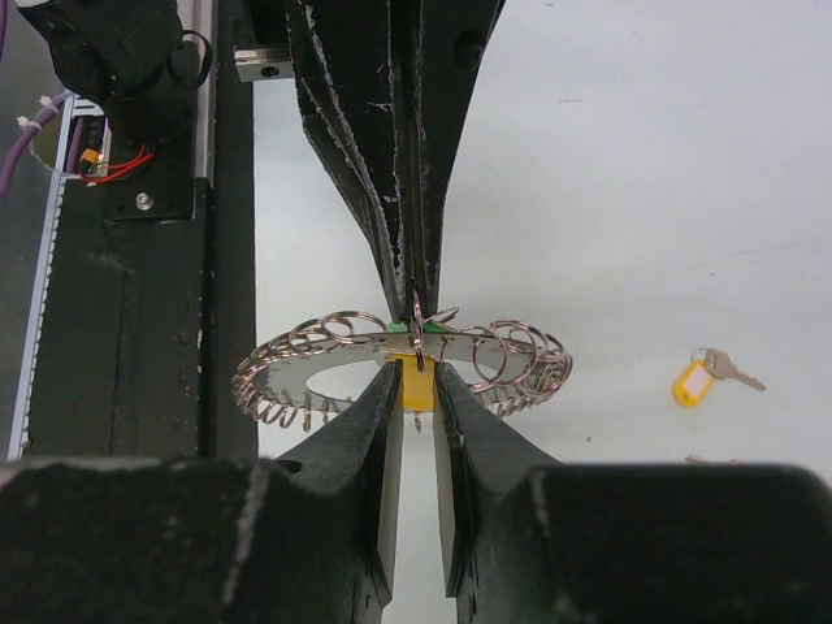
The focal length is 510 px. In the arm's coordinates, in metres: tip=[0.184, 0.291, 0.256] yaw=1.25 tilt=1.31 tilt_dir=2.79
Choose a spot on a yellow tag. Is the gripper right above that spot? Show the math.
Yellow tag: at (694, 382)
Spot straight below the gripper: (411, 398)
Gap right in the image ≈ 0.244 m
Gap up in the image ≈ 0.071 m
Image right, in the arm's axes = (cos(yaw), sin(yaw)) = (cos(1.25), sin(1.25)) = (0.315, 0.949)
Image up, in the arm's axes = (-sin(yaw), cos(yaw)) = (-0.949, 0.315)
Move = gap right × image right + gap up × image up = 0.244 × (0.315, 0.949) + 0.071 × (-0.949, 0.315) = (0.009, 0.254) m
New position = tip + move = (0.184, 0.291) + (0.009, 0.254) = (0.193, 0.545) m
Length of the move = √(0.009² + 0.254²) = 0.254 m
Lined up (within 0.02 m)? 0.254 ≥ 0.02, so no
